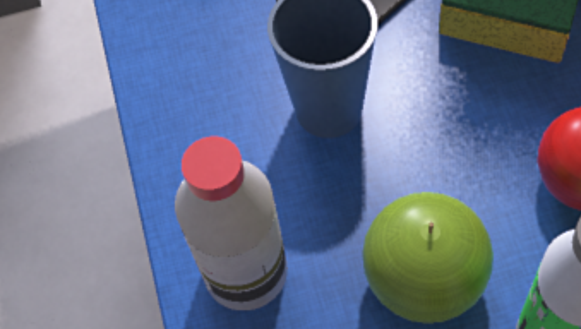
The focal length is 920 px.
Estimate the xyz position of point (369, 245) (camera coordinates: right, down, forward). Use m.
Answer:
(0.045, 0.046, 0.529)

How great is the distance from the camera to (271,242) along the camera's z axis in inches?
20.28

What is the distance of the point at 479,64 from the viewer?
2.113 feet

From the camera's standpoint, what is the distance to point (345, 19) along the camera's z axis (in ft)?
1.920

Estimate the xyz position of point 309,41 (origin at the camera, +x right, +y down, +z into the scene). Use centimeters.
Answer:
(1.2, -8.1, 60.5)

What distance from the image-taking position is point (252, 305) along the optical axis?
566 mm

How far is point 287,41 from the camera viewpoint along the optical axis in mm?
587

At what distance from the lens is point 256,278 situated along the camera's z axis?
20.98 inches

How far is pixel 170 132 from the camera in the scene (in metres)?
0.637

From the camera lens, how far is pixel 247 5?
68.5 centimetres
